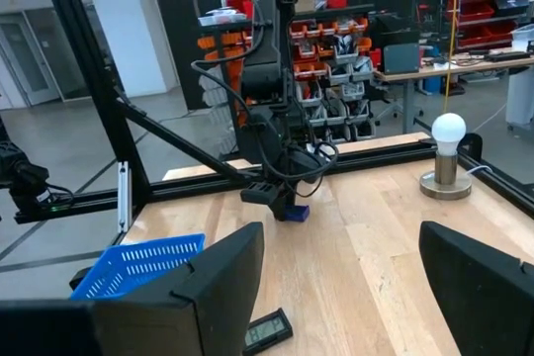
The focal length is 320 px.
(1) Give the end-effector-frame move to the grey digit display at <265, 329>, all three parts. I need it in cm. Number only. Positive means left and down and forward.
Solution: (6.4, 24.8, 19.8)
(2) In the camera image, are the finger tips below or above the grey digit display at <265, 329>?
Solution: above
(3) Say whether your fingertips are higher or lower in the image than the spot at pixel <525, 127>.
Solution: lower
